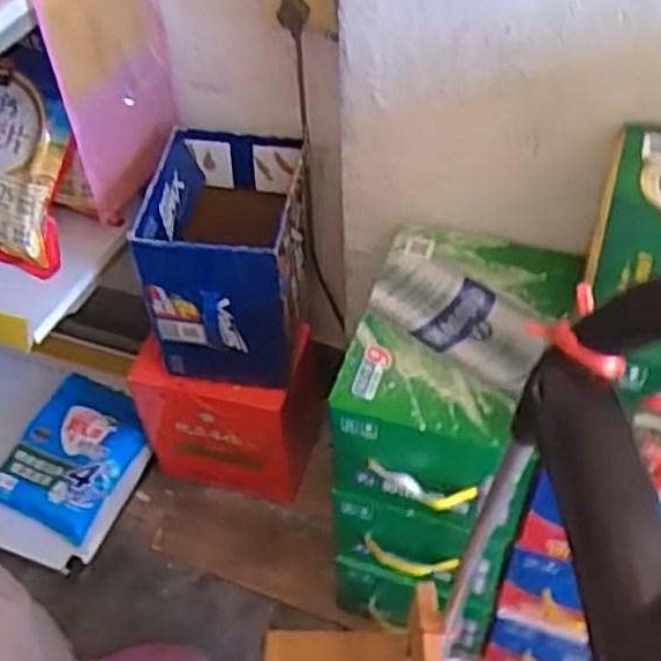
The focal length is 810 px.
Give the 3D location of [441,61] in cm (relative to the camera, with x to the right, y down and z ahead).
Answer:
(11.0, -26.9, 82.5)

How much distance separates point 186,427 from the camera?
1228 mm

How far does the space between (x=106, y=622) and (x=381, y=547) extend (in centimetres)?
51.5

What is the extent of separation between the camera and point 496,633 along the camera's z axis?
3.497 feet

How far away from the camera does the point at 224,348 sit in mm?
1070

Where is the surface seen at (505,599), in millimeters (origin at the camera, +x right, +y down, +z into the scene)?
(215, 331, 1005)

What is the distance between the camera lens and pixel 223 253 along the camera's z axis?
3.040 ft

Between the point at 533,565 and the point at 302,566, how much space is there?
1.425 ft

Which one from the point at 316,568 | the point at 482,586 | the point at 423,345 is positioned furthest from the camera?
the point at 316,568

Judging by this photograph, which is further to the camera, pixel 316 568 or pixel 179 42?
pixel 316 568

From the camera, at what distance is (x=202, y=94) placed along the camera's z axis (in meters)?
1.113

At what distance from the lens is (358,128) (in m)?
0.957

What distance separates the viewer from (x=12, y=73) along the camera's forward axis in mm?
1025

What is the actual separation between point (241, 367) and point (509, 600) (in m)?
0.450

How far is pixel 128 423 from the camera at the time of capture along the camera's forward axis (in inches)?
52.75

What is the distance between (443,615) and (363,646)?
164 millimetres

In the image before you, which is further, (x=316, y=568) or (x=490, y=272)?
(x=316, y=568)

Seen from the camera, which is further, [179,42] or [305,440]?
[305,440]

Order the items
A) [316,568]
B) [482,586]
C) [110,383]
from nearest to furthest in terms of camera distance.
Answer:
[482,586]
[316,568]
[110,383]

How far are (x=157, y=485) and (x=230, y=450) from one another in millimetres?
199

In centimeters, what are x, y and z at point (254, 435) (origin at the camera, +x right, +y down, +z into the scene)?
(-11.3, 15.5, 119.0)

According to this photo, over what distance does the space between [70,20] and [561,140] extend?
1.811 ft

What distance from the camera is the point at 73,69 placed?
3.136 ft
